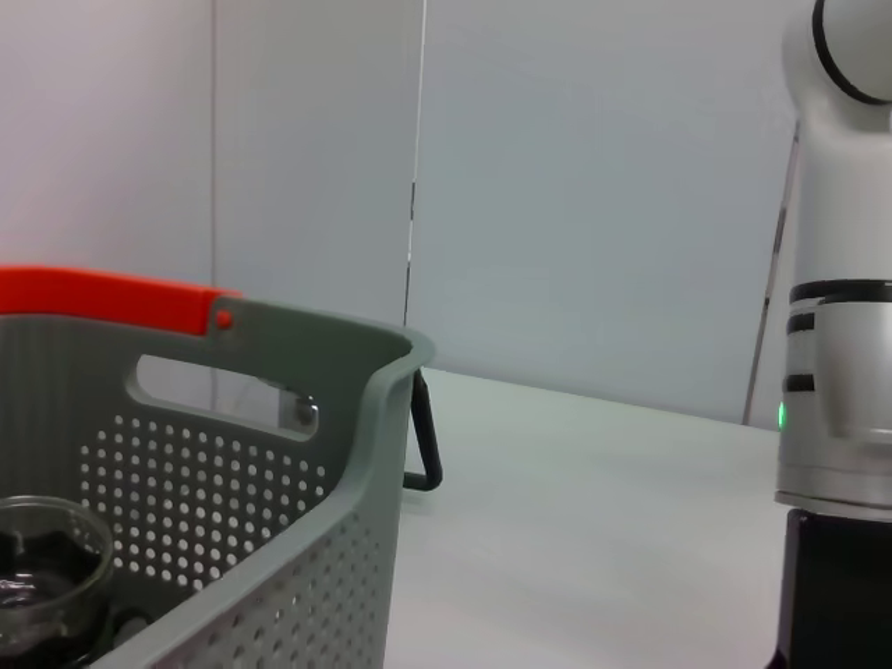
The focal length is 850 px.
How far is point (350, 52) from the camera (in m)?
0.773
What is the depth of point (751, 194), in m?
0.837
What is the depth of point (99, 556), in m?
0.384
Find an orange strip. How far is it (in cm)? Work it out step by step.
Pixel: (101, 296)
Edges: (114, 320), (119, 275)
Span in the image = sqrt((119 - 114)^2 + (320 - 275)^2) = 45 px
True span ≈ 2.3 cm
Distance from the camera = focal length * true span / span in the image = 850 * 2.3 / 45 = 43.4 cm
